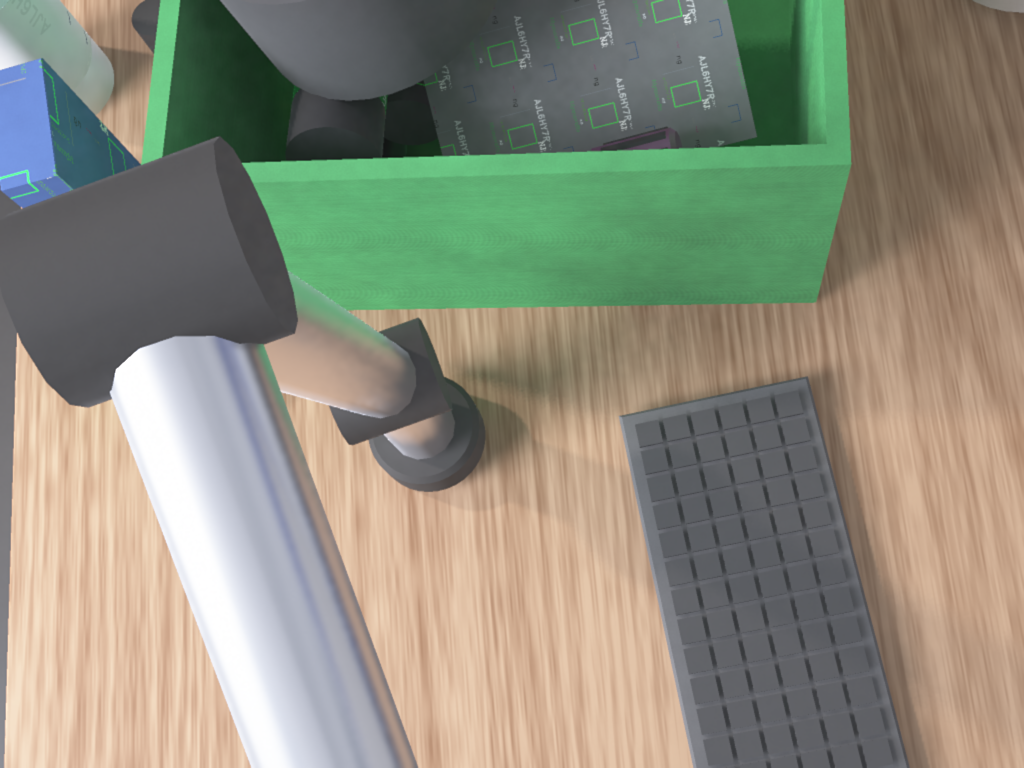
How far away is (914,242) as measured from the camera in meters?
0.912

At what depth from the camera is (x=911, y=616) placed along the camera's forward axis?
0.843 m

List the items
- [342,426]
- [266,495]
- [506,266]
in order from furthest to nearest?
[506,266] > [342,426] > [266,495]

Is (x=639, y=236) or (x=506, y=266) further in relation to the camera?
(x=506, y=266)

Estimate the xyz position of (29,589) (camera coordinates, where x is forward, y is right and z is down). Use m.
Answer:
(0.929, -0.342, 0.146)

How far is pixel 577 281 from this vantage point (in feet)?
2.897

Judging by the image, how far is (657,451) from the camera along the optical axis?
0.878 meters

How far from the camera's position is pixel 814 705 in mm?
820

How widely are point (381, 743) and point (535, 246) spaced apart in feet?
1.620

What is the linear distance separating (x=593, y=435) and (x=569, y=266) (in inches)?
4.86

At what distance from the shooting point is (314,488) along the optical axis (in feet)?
1.238

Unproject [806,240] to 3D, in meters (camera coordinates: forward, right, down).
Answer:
(0.802, 0.180, -0.088)

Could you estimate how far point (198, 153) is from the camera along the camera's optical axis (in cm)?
35.4

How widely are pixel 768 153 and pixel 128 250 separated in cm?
44.5

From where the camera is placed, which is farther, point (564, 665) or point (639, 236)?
point (564, 665)

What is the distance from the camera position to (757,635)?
0.836 m

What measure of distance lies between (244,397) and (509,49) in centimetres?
54.7

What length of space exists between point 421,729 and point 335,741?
1.698 ft

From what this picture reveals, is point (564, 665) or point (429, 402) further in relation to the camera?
point (564, 665)

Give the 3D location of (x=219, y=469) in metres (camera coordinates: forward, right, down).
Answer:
(0.356, -0.079, 0.023)

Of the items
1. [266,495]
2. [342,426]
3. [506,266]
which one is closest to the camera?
[266,495]

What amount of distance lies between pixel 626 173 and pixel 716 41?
0.561ft

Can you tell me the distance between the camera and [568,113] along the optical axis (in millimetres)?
857
